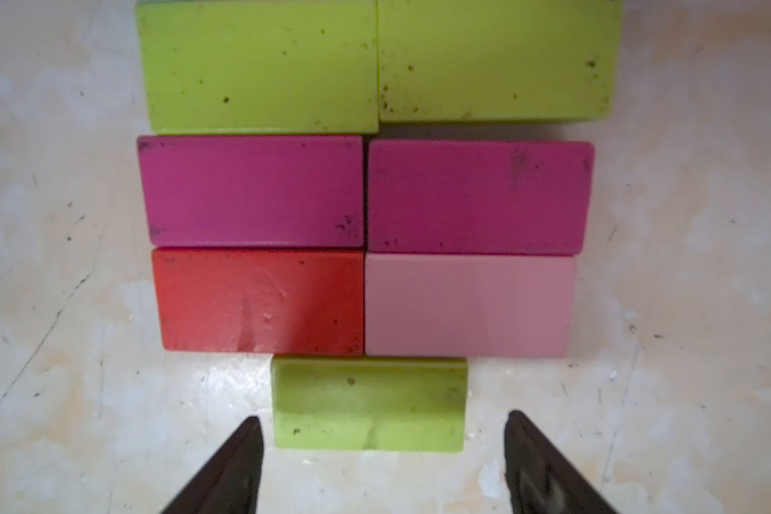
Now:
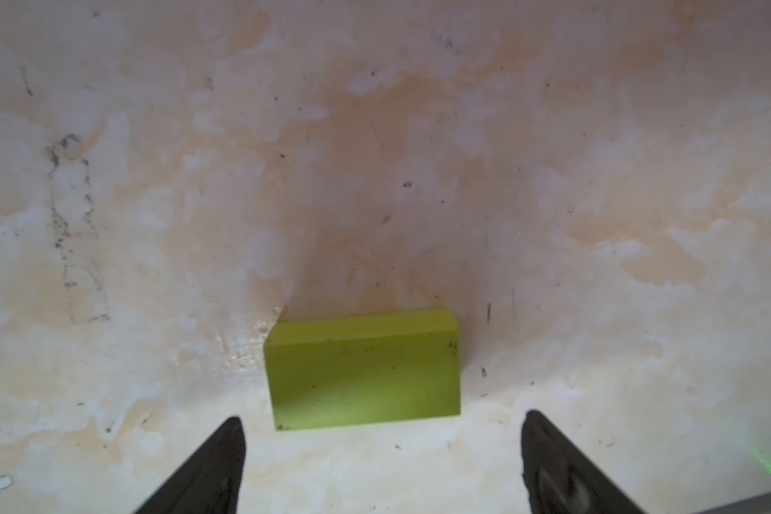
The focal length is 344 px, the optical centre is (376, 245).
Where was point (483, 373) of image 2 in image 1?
out of view
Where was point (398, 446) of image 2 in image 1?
out of view
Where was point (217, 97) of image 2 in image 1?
out of view
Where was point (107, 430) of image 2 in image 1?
out of view
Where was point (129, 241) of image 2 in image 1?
out of view
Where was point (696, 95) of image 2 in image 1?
out of view
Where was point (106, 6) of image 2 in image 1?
[326, 489]
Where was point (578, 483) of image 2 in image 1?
on the gripper
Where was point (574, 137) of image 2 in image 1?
out of view
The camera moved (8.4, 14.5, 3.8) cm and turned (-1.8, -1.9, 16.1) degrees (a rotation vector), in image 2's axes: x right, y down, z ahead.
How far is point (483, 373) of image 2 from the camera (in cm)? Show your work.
In image 1: out of view, so can't triangulate
Depth by eye ≈ 12.3 cm
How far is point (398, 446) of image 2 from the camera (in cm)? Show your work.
In image 1: out of view, so can't triangulate
Depth by eye ≈ 13.0 cm
